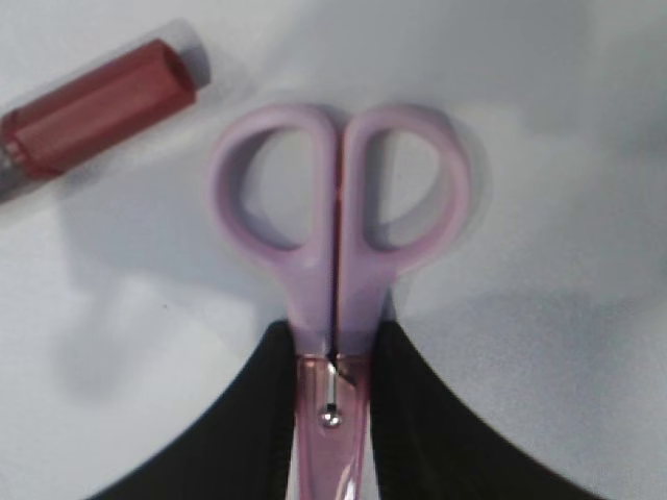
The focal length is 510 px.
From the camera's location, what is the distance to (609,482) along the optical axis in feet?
0.450

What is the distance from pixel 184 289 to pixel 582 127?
0.091 metres

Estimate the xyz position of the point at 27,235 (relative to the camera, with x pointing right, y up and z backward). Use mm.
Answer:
(-66, -1, -110)

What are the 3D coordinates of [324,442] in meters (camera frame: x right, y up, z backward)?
(-0.003, -0.050, -0.122)

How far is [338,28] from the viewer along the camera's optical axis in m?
0.097

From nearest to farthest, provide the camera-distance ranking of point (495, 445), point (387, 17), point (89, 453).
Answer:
point (495, 445), point (387, 17), point (89, 453)

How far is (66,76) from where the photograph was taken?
0.321ft

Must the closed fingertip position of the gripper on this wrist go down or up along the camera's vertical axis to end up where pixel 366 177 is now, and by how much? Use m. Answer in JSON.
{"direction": "up", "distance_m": 0.036}

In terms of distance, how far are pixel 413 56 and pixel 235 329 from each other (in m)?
0.071

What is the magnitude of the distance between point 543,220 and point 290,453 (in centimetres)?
7.2

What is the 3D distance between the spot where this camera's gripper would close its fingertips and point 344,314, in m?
0.012

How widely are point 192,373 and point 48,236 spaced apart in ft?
0.146

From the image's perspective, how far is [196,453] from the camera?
7.0 cm

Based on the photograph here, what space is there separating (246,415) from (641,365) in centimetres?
9.8

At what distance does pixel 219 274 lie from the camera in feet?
0.374

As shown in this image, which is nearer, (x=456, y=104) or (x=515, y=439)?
(x=456, y=104)

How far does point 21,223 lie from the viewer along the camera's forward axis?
0.109 metres

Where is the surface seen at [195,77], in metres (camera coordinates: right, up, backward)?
(-0.027, 0.030, -0.100)

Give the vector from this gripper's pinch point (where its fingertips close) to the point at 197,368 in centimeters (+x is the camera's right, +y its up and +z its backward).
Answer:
(-3.2, -0.7, -0.1)

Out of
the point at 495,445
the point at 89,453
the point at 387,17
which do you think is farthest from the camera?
the point at 89,453

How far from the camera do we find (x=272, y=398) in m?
0.086

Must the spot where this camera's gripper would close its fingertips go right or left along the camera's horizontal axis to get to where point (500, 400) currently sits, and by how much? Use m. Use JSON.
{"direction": "right", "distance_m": 0.042}

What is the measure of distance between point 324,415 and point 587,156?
8.1 cm

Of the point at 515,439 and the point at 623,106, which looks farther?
the point at 515,439

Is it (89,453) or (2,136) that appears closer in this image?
(2,136)

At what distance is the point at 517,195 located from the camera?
0.356 ft

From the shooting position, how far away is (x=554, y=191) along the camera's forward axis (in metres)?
0.108
